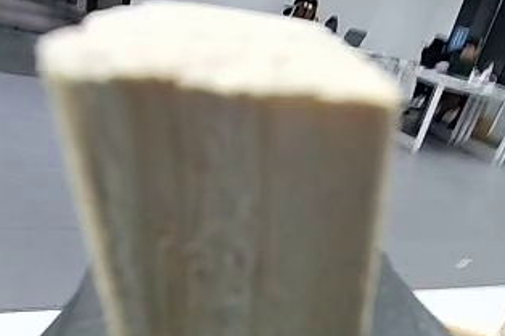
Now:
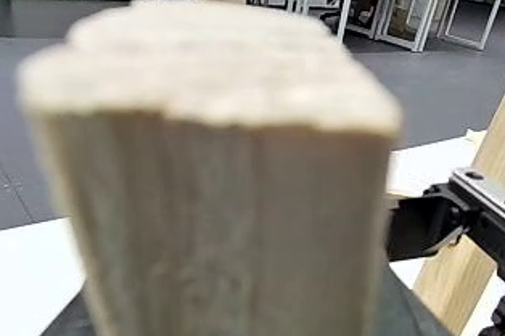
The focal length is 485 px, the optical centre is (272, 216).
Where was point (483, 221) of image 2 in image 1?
moved
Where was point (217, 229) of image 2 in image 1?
moved
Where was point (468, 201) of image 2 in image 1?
moved
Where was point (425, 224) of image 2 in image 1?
moved
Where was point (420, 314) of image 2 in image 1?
on the gripper
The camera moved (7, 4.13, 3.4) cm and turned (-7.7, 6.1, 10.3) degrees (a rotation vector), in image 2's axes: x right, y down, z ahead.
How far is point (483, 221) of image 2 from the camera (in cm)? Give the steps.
Same point in image 1: it moved, so can't triangulate
Estimated depth ≈ 18.5 cm
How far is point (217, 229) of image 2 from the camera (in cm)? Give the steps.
Same point in image 1: it moved, so can't triangulate
Estimated depth ≈ 4.6 cm
